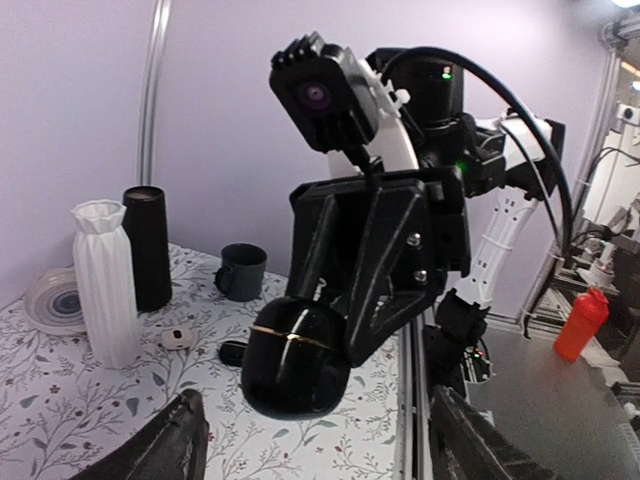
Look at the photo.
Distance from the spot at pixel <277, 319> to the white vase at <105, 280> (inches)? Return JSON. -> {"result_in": 14.2}
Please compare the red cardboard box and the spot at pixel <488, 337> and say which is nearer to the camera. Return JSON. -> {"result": null}
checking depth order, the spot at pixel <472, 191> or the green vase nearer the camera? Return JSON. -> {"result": null}
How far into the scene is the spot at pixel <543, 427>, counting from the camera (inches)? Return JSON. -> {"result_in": 17.1}
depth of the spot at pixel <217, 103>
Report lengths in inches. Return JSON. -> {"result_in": 28.2}
